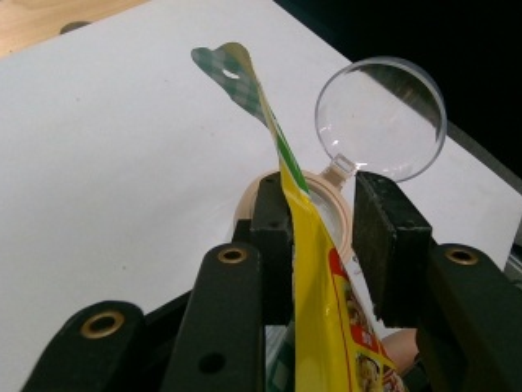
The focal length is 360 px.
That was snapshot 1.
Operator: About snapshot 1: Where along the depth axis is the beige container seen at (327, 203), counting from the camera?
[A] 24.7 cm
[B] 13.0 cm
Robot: A
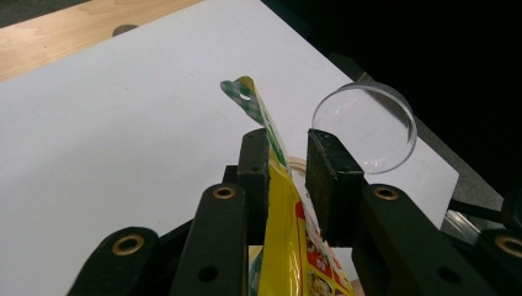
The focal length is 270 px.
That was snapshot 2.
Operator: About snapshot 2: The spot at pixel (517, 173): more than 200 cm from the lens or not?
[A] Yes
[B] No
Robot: B
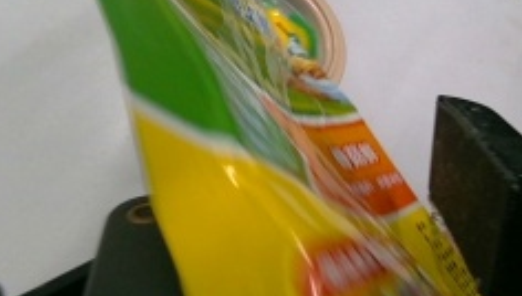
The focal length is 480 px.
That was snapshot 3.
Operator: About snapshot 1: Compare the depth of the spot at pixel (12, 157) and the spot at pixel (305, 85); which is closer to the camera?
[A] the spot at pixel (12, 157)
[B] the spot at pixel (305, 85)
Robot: A
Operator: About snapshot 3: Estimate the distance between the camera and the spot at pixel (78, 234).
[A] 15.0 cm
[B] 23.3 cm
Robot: B
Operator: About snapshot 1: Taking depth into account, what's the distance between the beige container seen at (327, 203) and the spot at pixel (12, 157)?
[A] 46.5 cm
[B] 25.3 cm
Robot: B
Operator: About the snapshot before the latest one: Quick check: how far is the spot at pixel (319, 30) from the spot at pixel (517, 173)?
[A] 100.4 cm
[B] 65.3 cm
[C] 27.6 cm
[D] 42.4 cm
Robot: A
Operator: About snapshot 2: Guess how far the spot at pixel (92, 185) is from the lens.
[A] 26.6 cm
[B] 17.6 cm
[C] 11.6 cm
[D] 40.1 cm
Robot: A
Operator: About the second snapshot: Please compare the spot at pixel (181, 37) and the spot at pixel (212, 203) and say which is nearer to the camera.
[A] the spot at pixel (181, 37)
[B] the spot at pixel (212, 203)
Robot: B
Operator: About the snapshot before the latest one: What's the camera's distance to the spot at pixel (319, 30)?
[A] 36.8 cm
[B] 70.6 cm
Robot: B
